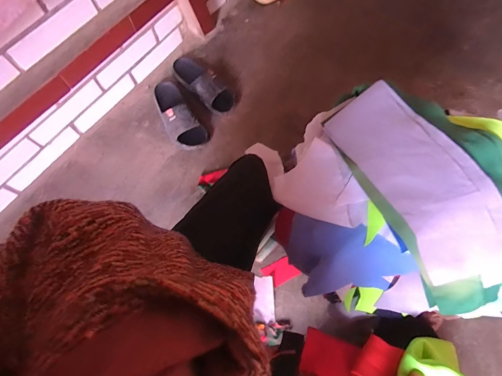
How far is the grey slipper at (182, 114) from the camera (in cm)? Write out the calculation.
Edge pixels: (157, 84), (199, 147)
Physical size across the line of sight ≈ 24.3 cm
Size in pixels = √((199 − 157)² + (147 − 84)²) = 76 px
Focal length ≈ 300 px
Distance = focal length × physical size / size in pixels = 300 × 24.3 / 76 = 95.9 cm
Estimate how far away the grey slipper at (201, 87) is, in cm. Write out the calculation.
Edge pixels: (177, 58), (230, 110)
Physical size across the line of sight ≈ 24.8 cm
Size in pixels = √((230 − 177)² + (110 − 58)²) = 74 px
Distance = focal length × physical size / size in pixels = 300 × 24.8 / 74 = 100.5 cm
